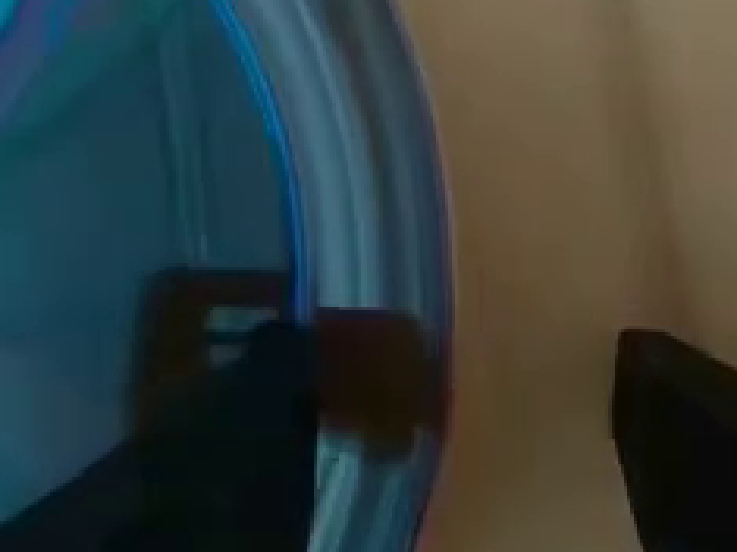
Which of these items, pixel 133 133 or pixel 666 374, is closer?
pixel 666 374

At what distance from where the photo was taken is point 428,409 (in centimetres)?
11.1

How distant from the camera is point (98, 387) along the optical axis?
4.57 inches

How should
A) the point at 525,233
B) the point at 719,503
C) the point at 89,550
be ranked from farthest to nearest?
the point at 525,233, the point at 719,503, the point at 89,550

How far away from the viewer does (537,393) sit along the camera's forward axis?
110 mm

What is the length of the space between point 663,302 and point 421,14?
40 millimetres

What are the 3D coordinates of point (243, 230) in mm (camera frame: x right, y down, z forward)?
(-14, -5, 112)

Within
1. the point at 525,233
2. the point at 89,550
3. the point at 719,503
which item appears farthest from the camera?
the point at 525,233

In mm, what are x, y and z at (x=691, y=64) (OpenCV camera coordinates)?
(33, -22, 102)

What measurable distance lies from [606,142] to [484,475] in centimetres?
3.8

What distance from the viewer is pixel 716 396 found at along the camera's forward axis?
86 millimetres

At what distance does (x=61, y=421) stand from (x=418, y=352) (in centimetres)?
4.1

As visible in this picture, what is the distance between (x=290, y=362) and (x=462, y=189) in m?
0.03

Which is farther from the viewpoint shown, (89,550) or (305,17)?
(305,17)

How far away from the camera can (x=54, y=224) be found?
114mm

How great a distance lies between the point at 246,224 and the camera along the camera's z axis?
112 mm

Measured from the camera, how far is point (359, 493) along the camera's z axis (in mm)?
112

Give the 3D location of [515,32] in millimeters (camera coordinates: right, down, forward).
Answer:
(15, -26, 105)

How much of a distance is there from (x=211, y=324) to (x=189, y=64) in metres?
0.03

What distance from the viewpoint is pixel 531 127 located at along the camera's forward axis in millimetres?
106

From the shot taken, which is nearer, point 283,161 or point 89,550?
point 89,550

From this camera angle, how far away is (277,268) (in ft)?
0.37
